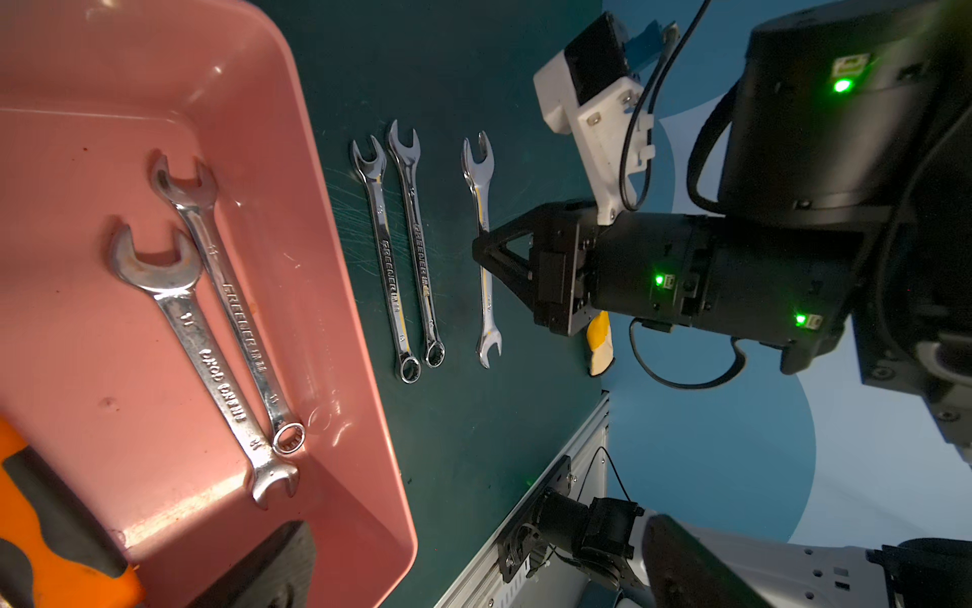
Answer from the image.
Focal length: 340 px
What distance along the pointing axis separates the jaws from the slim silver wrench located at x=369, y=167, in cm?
18.1
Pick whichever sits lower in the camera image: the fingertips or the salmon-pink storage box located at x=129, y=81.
the fingertips
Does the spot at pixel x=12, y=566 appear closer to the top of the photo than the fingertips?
no
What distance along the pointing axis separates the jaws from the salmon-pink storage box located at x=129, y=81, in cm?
8.2
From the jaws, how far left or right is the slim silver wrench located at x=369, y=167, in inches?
2.9 to the left
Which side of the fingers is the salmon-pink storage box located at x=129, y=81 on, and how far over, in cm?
12.7 to the left
